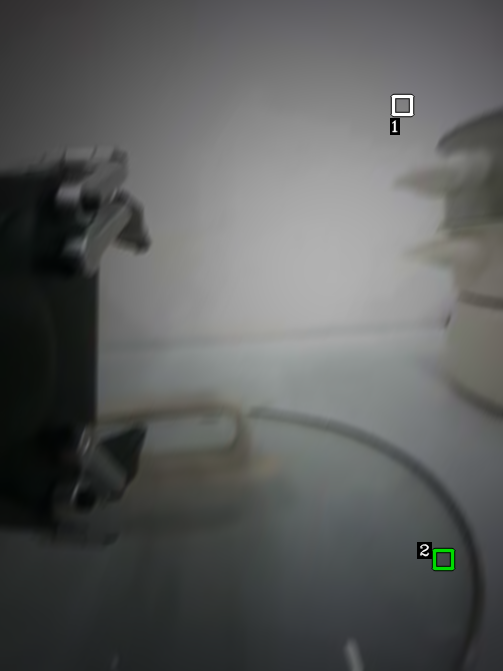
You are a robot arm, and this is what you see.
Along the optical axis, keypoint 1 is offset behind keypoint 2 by 40 centimeters.
